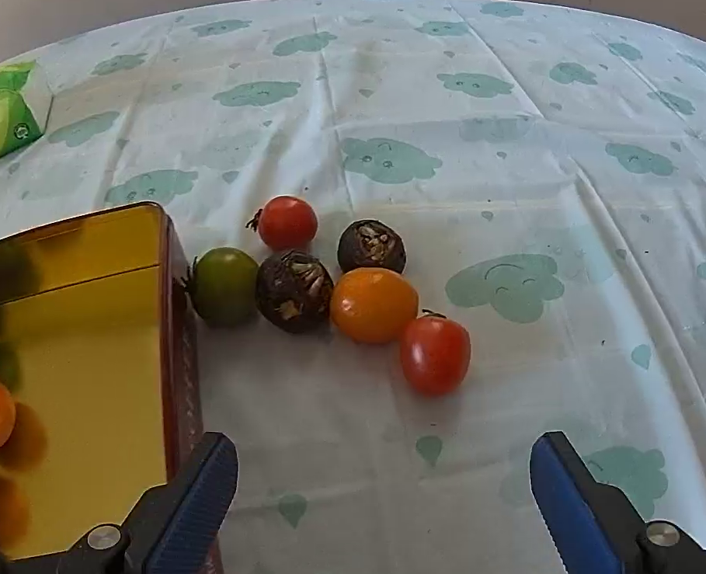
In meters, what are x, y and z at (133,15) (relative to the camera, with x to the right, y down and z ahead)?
(-0.390, -0.476, 0.675)

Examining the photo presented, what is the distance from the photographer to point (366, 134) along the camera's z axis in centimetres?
32.8

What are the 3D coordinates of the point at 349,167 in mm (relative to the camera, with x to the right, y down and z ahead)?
(-3, -78, 307)

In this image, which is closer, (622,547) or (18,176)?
(622,547)

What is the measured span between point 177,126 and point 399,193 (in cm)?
18.7

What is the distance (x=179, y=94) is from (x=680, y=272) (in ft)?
1.36

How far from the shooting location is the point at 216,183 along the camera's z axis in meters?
0.30

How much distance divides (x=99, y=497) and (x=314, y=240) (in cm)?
17.6

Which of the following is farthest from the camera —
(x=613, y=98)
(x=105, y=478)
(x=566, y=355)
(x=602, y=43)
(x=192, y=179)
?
(x=602, y=43)

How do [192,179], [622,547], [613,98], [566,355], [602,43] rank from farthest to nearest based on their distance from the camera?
1. [602,43]
2. [613,98]
3. [192,179]
4. [566,355]
5. [622,547]

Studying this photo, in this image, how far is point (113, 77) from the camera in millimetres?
411

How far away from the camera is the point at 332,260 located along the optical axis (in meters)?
0.26

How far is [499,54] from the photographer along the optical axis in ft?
1.39

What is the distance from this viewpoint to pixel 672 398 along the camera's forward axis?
0.20 meters

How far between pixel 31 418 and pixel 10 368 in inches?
1.49

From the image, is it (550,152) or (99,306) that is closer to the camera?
(99,306)

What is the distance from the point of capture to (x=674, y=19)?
73.1 cm

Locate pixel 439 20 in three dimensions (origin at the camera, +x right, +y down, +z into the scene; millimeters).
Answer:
(93, -304, 478)

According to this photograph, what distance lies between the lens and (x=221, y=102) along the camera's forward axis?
0.36 metres

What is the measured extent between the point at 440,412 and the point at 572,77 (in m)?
0.38

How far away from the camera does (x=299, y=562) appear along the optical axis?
16.5 cm

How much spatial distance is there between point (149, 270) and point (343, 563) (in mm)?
182

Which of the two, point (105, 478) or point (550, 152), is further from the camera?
point (550, 152)
